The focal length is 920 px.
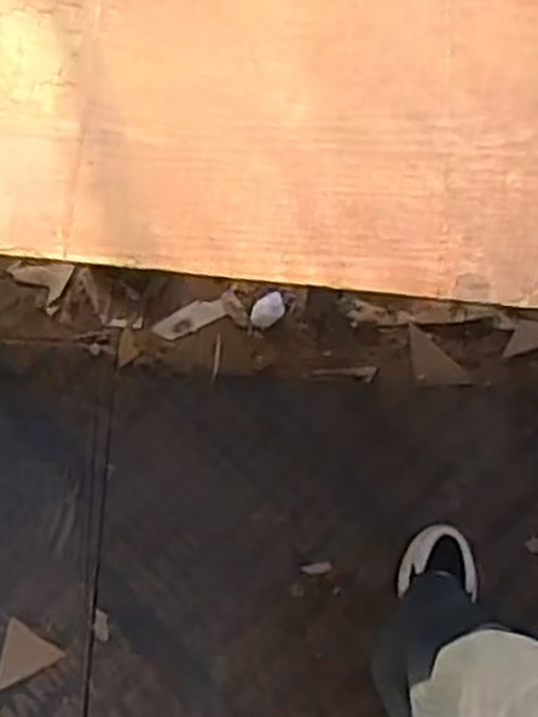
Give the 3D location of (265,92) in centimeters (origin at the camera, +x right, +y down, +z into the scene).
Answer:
(-0.3, -22.2, 74.9)

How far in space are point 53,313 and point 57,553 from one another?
1.122 feet

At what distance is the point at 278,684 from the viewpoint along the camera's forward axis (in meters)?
1.290

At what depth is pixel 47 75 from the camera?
2.465 ft

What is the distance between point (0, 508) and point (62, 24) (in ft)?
2.473

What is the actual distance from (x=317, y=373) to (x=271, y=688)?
1.434 feet

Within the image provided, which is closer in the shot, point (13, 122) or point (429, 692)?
point (13, 122)

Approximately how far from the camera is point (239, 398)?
1.349m

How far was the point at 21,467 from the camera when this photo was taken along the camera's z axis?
4.246 ft

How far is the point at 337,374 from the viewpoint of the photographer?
1.371 meters

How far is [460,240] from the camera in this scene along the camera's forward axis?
0.744m

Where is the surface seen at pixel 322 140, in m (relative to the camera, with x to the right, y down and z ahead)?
(0.044, -0.181, 0.751)

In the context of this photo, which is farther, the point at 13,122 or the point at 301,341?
the point at 301,341

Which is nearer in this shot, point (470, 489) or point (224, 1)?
point (224, 1)

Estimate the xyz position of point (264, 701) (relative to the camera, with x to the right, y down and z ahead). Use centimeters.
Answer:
(-0.9, 46.0, 128.6)

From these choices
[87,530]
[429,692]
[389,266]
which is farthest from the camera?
[87,530]

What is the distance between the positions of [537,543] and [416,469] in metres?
0.193

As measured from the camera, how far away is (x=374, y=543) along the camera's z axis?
131.6cm

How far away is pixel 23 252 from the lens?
2.373 ft

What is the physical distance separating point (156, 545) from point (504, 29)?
83.4 centimetres

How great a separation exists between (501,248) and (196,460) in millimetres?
682

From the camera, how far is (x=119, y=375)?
132.8cm

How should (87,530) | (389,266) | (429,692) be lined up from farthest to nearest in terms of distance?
(87,530) → (429,692) → (389,266)
